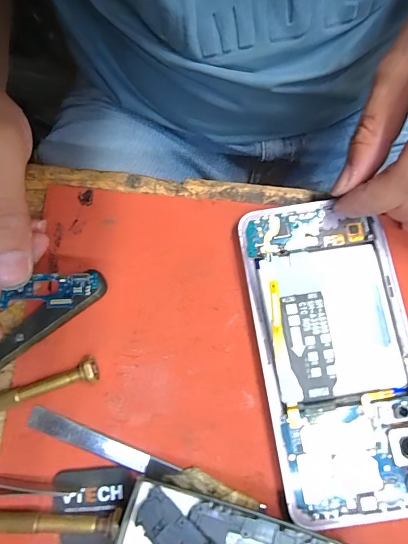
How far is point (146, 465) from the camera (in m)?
0.192
